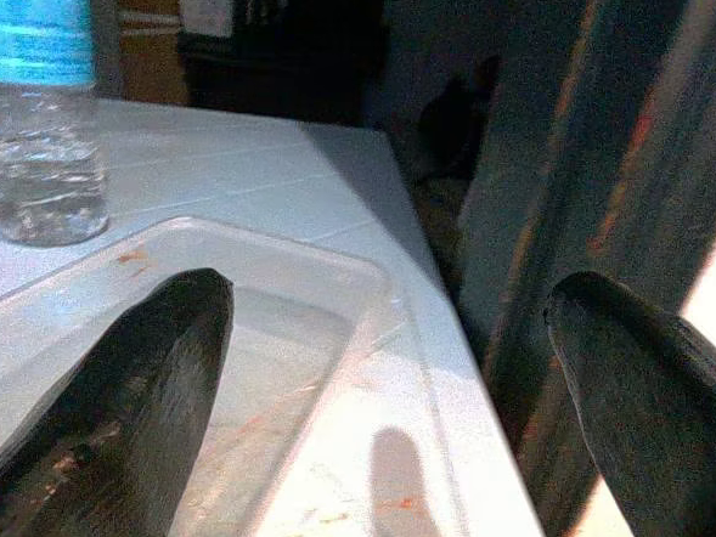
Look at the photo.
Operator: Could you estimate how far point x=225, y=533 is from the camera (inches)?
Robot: 5.6 in.
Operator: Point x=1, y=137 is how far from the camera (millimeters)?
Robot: 255 mm.
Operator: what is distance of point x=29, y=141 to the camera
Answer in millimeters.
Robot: 256 mm.
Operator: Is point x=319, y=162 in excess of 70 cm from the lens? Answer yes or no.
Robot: No.
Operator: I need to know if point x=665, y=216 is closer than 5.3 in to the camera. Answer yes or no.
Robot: No.
